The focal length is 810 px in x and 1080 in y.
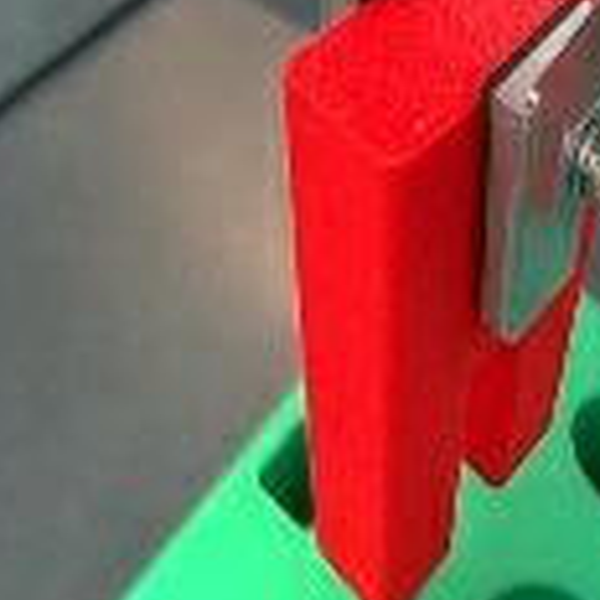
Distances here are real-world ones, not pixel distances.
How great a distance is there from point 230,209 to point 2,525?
0.509ft

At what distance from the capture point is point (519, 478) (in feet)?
0.873

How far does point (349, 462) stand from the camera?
155mm

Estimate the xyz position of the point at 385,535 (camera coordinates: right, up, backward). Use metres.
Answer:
(0.017, -0.035, -0.159)

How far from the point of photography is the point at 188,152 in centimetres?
44.7

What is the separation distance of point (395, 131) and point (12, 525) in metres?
0.281

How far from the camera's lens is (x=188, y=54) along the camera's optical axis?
1.605ft

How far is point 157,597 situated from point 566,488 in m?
0.138

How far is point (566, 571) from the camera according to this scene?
0.808ft

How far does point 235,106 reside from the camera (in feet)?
1.513

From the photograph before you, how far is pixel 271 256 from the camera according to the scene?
40.2 cm

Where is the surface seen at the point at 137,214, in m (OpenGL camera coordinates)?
(-0.081, 0.031, -0.428)

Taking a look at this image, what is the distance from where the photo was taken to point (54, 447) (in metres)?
0.361

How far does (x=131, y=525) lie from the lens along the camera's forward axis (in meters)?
0.337

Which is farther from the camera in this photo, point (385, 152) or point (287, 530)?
point (287, 530)

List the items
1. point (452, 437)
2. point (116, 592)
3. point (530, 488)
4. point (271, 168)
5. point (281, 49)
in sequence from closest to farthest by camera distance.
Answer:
point (452, 437)
point (530, 488)
point (116, 592)
point (271, 168)
point (281, 49)

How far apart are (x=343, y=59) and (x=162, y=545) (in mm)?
240

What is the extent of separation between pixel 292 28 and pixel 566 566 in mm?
317

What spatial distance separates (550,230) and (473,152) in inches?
0.81

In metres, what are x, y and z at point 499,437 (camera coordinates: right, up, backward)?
(0.045, -0.023, -0.177)

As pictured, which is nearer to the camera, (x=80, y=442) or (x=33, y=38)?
(x=80, y=442)

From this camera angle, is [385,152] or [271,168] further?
[271,168]

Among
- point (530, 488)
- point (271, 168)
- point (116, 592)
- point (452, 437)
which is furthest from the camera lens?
point (271, 168)
